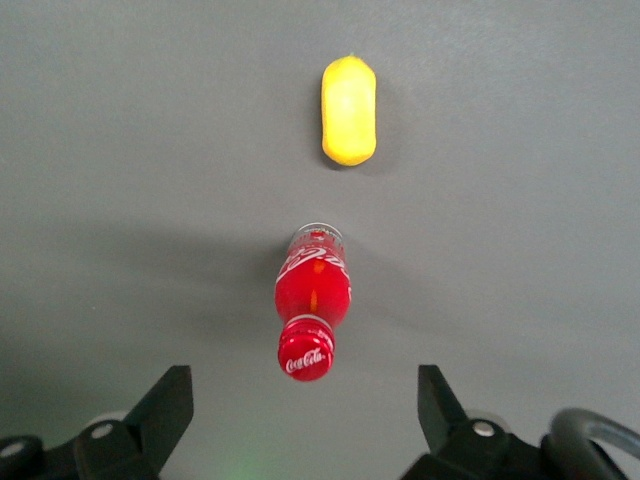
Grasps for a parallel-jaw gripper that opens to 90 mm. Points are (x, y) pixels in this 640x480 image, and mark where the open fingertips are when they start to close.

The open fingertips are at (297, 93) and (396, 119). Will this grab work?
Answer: Yes

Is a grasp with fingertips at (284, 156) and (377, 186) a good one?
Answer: No

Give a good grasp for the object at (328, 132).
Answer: [[309, 113], [384, 112]]

